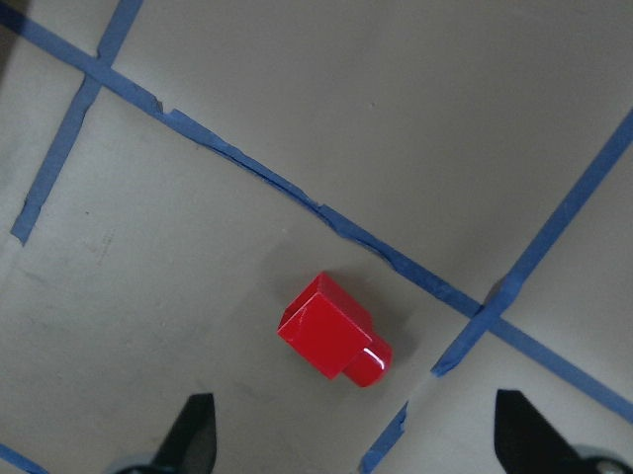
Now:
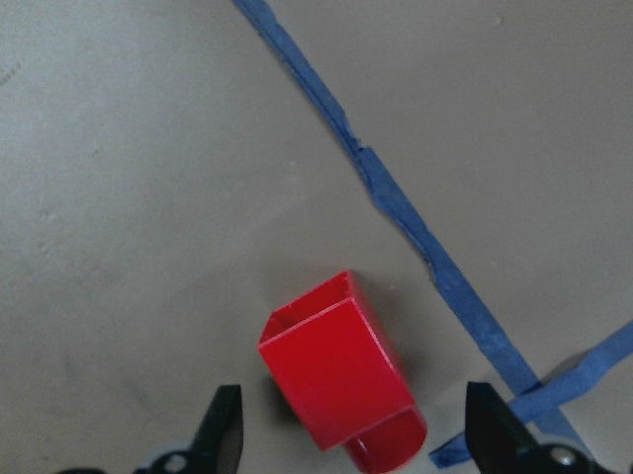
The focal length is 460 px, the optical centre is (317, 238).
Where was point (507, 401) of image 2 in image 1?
[467, 324]
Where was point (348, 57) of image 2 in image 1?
[292, 159]
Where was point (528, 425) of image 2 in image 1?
[485, 333]
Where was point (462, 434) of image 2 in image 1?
[445, 352]
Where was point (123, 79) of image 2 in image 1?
[172, 217]
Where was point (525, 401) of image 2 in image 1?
[477, 320]
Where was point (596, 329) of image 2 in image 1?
[504, 262]
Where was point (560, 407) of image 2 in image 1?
[500, 316]
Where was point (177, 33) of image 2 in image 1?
[192, 181]
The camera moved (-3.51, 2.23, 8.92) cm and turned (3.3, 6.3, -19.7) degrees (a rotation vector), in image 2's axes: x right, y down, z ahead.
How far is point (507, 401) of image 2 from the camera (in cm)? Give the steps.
Same point in image 1: (467, 324)
Lens distortion: small
Without the rotation = (467, 324) rotated by (-3.3, -6.3, 19.7) degrees = (374, 386)
Parallax in x = 374 - 507 = -133 px
Pixels from centre = 374 - 317 = 57 px
Depth = (focal length × move right - pixels from centre × move ahead) / parallax = (460 × (-3.51) - 57 × 8.92) / (-133) = (-1614.6 - 508.44) / (-133) = -2123.04 / (-133) = 16.0 cm
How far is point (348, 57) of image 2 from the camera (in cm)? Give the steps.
Same point in image 1: (292, 159)
Lens distortion: small
Without the rotation = (292, 159) rotated by (-3.3, -6.3, 19.7) degrees = (266, 173)
Parallax in y = 173 - 57 = 116 px
Pixels from centre = 173 - 238 = -65 px
Depth = (focal length × move down - pixels from centre × move ahead) / parallax = (460 × 2.23 - (-65) × 8.92) / 116 = (1025.8 - (-579.8)) / 116 = 1605.6 / 116 = 13.8 cm
